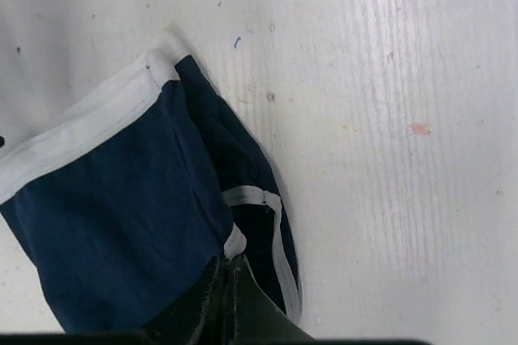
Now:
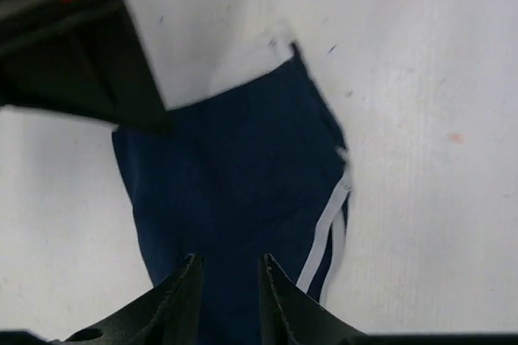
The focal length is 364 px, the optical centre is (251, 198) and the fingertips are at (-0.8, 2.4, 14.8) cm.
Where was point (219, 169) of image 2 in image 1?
[128, 231]
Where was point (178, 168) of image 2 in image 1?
[80, 239]
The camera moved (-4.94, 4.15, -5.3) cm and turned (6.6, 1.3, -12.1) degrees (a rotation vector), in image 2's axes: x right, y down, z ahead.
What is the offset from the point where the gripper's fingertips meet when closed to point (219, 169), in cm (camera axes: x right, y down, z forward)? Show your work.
In image 1: (128, 231)
Lens distortion: small
Corrected for the turn = (128, 231) rotated by (-6.6, -1.3, 12.1) degrees = (108, 246)
Parallax in x = 108 − 219 = -111 px
Pixels from centre = 108 − 251 = -143 px
Depth = (focal length × move right − pixels from centre × move ahead) ÷ parallax = (364 × (-4.94) − (-143) × (-5.3)) ÷ (-111) = (-1798.16 − 757.9) ÷ (-111) = -2556.06 ÷ (-111) = 23.0 cm
Right of the camera = (x − centre x) × depth ÷ focal length = (219 − 251) × 23.0 ÷ 364 = -2.0 cm
Down from the camera = (y − centre y) × depth ÷ focal length = (169 − 198) × 23.0 ÷ 364 = -1.8 cm
Offset = (right, down, depth) − fingertips = (-2.0, -1.8, 23.0) − (-0.8, 2.4, 14.8) = (-1.2, -4.2, 8.2) cm
If I closed now, would that point be between the fingertips? no
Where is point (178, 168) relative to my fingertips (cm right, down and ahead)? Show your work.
In image 1: (80, 239)
Lens distortion: small
Corrected for the turn = (80, 239) rotated by (-6.6, -1.3, 12.1) degrees = (58, 244)
Parallax in x = 58 − 178 = -120 px
Pixels from centre = 58 − 251 = -193 px
Depth = (focal length × move right − pixels from centre × move ahead) ÷ parallax = (364 × (-4.94) − (-193) × (-5.3)) ÷ (-120) = (-1798.16 − 1022.9) ÷ (-120) = -2821.06 ÷ (-120) = 23.5 cm
Right of the camera = (x − centre x) × depth ÷ focal length = (178 − 251) × 23.5 ÷ 364 = -4.7 cm
Down from the camera = (y − centre y) × depth ÷ focal length = (168 − 198) × 23.5 ÷ 364 = -1.9 cm
Offset = (right, down, depth) − fingertips = (-4.7, -1.9, 23.5) − (-0.8, 2.4, 14.8) = (-3.9, -4.3, 8.7) cm
If I closed now, would that point be between the fingertips? no
